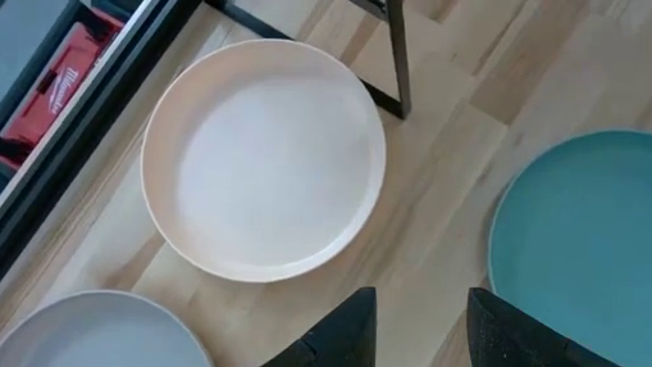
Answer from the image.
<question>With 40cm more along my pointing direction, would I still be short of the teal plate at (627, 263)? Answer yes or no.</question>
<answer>No</answer>
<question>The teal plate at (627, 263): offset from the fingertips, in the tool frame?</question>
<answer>Right by 16.4cm; down by 6.8cm; forward by 18.2cm</answer>
